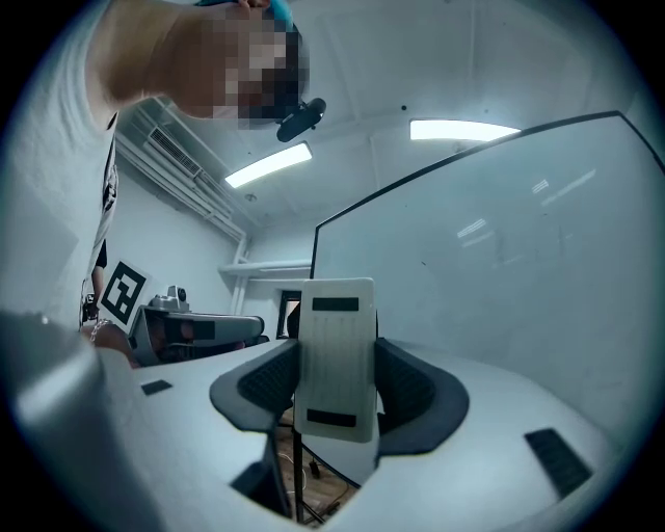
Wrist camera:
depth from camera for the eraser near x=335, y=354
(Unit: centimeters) 9.1 centimeters.
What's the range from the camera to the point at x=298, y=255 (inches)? Roughly 101.6 inches.
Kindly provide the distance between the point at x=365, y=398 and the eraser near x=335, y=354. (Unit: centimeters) Close to 3.2 centimeters.
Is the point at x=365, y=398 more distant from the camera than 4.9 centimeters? Yes.
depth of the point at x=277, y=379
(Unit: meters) Estimated at 0.069 meters.
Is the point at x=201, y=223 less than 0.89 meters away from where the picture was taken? No.
